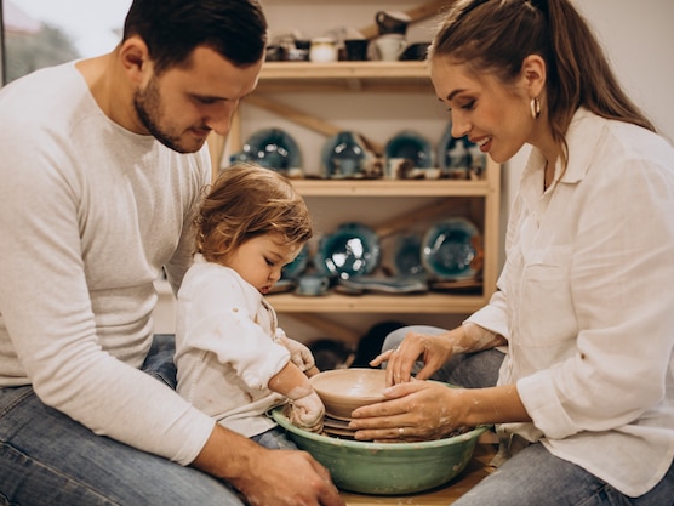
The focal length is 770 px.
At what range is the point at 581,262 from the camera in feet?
4.78

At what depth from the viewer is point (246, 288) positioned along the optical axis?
1.66m

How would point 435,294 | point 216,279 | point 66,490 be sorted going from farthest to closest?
point 435,294
point 216,279
point 66,490

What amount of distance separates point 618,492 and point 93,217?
1110 mm

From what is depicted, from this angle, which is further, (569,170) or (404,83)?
(404,83)

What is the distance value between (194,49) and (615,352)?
944mm

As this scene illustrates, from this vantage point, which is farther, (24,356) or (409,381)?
(409,381)

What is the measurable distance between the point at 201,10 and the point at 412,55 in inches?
82.9

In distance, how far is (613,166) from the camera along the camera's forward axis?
1.44 meters

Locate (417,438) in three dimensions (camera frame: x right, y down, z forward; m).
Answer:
(0.16, 0.37, 1.54)

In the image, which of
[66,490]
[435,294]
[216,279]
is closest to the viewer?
[66,490]

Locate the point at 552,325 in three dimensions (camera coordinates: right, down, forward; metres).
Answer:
(0.43, 0.14, 1.55)

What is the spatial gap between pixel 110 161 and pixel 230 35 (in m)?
0.35

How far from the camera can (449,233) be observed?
3.72 metres

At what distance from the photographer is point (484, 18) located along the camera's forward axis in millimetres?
1574

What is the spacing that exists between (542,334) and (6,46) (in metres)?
3.34

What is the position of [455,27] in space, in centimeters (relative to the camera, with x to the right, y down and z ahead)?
(24, -47, 161)

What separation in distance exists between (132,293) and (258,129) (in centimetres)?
235

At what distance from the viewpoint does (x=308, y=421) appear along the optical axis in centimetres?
158

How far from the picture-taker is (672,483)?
1444mm

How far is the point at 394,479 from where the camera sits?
1547mm

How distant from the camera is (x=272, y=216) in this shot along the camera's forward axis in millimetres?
1683

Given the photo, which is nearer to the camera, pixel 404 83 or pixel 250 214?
pixel 250 214
